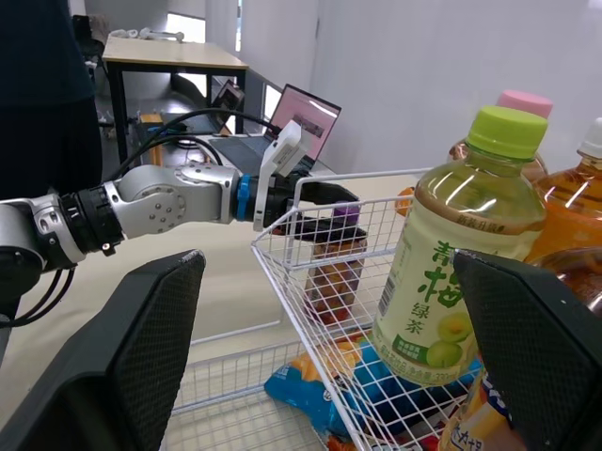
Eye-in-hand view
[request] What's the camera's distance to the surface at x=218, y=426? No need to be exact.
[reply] 0.33 m
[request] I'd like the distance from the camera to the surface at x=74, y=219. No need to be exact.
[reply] 0.32 m
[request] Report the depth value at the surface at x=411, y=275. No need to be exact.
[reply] 0.20 m
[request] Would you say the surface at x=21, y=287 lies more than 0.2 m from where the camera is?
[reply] yes
